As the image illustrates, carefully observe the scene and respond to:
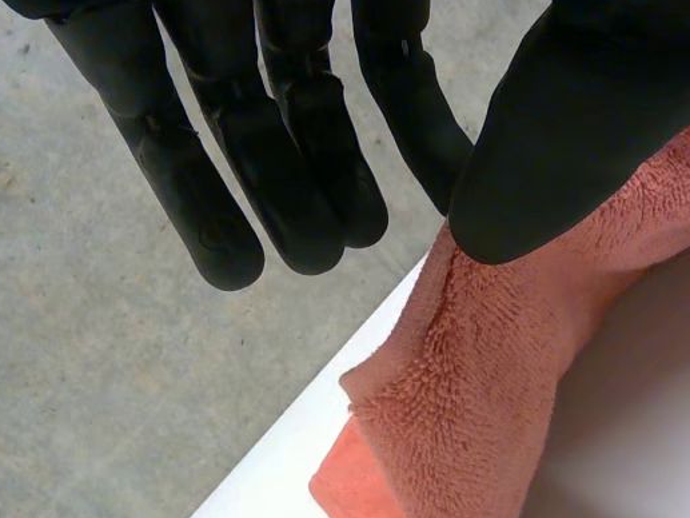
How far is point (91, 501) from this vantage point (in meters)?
0.600

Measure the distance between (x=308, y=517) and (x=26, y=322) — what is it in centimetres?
38.2

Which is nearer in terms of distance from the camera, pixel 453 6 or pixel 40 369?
pixel 40 369

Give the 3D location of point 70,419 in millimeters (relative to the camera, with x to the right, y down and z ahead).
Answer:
(-308, 181, 594)

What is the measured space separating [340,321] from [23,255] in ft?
1.206

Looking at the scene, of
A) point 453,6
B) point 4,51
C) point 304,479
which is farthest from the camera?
point 453,6

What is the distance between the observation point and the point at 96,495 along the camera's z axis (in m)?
0.602

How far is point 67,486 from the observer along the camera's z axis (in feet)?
1.946

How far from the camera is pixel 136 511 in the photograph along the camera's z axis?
614 mm

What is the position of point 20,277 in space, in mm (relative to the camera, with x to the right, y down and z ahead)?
(-349, 20, 579)

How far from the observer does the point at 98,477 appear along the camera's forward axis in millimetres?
602

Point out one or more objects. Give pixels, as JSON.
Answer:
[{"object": "towel", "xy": [477, 409]}]

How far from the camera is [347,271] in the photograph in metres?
0.687

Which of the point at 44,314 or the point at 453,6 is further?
the point at 453,6

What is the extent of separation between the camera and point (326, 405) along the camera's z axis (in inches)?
22.47

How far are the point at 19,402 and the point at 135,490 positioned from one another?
6.39 inches

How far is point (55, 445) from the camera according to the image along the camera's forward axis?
58.9 cm

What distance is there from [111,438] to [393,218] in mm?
435
